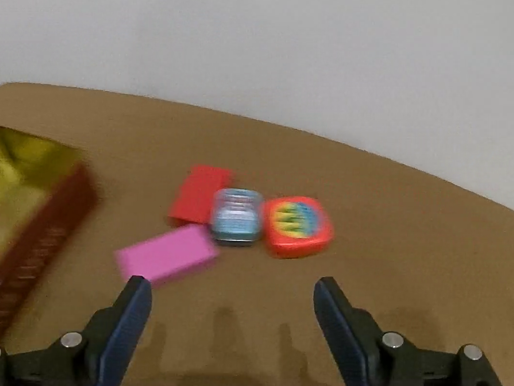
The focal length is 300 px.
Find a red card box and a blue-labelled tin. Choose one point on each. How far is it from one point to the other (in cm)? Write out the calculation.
Red card box: pixel (199, 192), depth ≈ 23.5 cm
Blue-labelled tin: pixel (237, 219), depth ≈ 20.9 cm
Offset in the image plane ≈ 3.5 cm
Depth offset = 23.5 - 20.9 = 2.6 cm
Straight-line distance = √(offset in the image plane² + depth offset²) = √(3.5² + 2.6²) = 4.4 cm
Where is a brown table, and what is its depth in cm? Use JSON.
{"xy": [430, 252], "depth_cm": 21.6}
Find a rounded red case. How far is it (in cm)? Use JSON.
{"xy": [298, 226], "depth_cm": 21.3}
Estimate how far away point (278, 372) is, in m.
0.159
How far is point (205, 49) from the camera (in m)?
0.292
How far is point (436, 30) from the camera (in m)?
0.183
